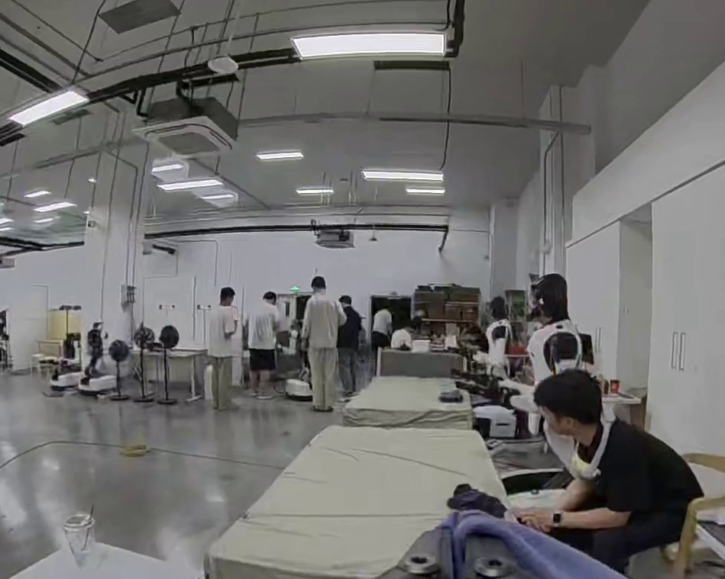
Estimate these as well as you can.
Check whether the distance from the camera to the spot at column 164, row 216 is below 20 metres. yes
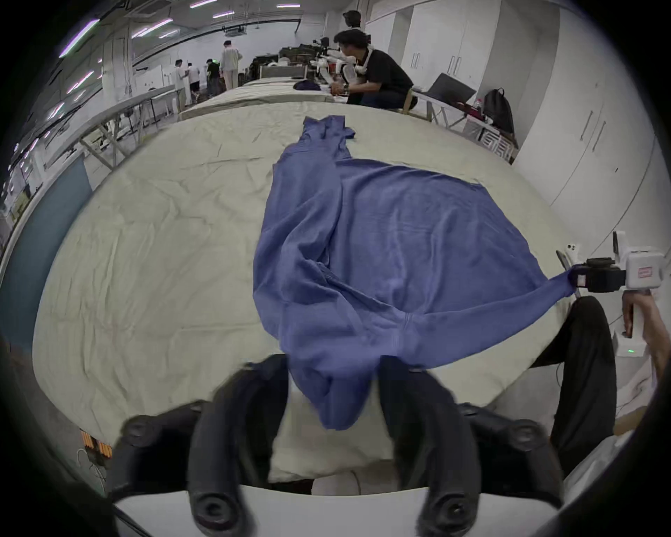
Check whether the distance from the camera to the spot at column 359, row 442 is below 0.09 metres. no
